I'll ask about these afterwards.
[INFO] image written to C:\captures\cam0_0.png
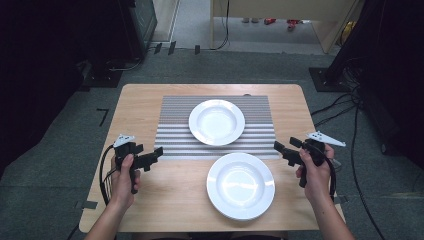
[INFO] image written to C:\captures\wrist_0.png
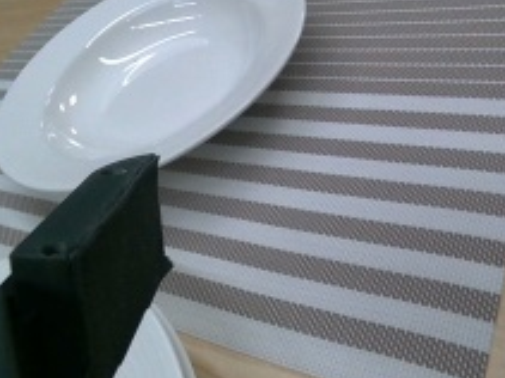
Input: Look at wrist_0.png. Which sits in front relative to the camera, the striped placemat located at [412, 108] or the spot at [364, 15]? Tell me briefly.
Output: The striped placemat located at [412, 108].
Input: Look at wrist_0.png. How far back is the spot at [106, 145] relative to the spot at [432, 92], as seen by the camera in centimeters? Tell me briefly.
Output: 7.3 centimeters, approximately.
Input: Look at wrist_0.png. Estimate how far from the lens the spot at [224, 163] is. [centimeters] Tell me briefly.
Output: Around 29.1 centimeters.
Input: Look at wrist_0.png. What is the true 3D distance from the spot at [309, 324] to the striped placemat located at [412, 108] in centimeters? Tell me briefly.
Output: Approximately 12.3 centimeters.
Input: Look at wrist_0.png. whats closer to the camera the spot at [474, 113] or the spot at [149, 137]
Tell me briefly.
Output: That's the spot at [474, 113].
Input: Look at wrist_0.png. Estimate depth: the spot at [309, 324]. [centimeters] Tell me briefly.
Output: Somewhere near 21.3 centimeters.
